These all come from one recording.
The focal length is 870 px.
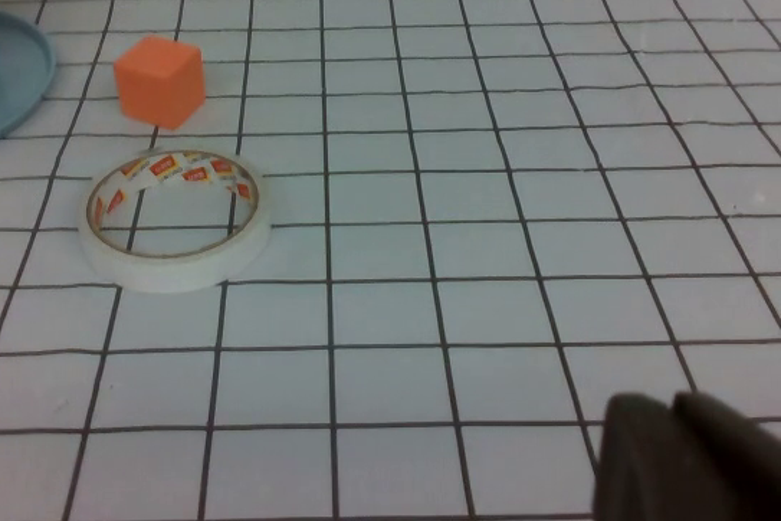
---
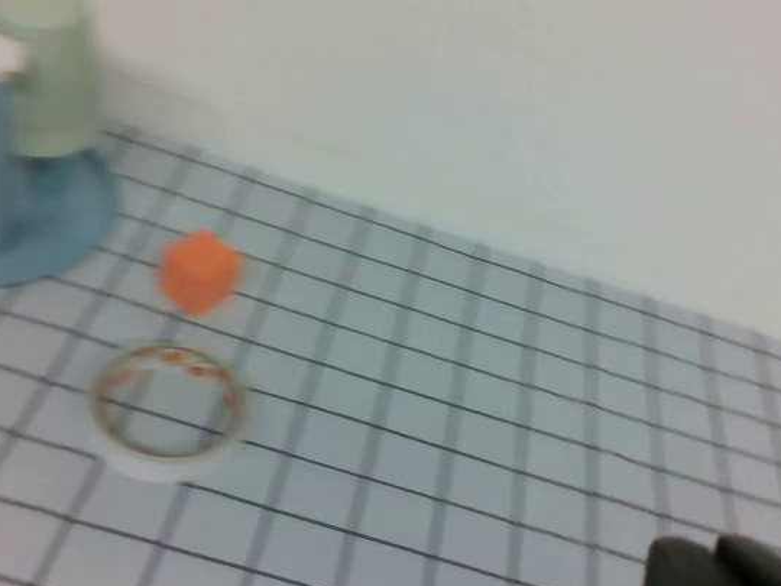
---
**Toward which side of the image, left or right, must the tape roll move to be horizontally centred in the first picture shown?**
Right

